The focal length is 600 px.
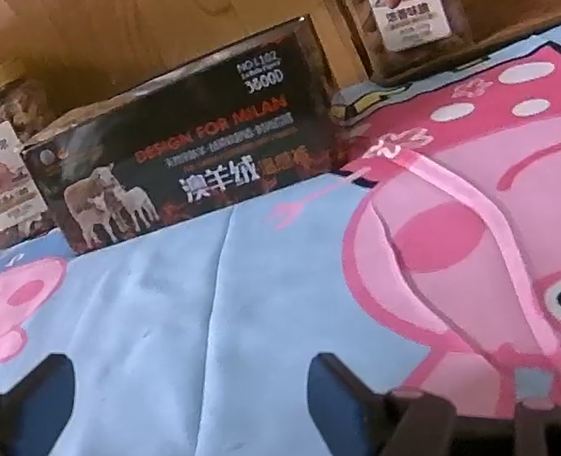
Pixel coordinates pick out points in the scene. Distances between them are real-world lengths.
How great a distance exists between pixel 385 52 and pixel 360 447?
438mm

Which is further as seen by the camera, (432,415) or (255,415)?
(255,415)

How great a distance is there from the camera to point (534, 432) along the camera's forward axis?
0.077 metres

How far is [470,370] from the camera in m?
0.178

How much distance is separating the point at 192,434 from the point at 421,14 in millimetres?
383

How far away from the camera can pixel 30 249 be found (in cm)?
46.1

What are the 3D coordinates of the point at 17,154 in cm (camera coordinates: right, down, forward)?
(-22.2, -6.3, 47.6)

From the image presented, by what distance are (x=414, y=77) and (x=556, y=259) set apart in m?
0.290

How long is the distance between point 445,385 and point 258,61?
217 mm

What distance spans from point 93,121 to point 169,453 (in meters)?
0.231

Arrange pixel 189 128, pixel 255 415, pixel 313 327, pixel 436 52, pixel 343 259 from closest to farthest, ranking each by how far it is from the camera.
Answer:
pixel 255 415 < pixel 313 327 < pixel 343 259 < pixel 189 128 < pixel 436 52

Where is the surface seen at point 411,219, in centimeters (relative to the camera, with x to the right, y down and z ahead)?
(5.9, -0.4, 26.5)

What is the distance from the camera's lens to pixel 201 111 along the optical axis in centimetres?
34.6

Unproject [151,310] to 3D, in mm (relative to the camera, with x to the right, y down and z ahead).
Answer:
(-62, 40, 286)

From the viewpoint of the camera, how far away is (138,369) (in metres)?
0.245

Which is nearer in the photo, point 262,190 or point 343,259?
point 343,259

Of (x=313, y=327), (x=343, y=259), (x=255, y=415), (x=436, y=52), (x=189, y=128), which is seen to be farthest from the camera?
(x=436, y=52)

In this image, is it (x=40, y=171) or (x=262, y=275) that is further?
(x=40, y=171)

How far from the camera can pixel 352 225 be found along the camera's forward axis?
0.283 m

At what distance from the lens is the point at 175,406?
215mm

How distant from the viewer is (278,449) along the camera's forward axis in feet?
0.587

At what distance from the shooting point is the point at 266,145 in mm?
351

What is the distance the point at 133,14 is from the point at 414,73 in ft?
0.945
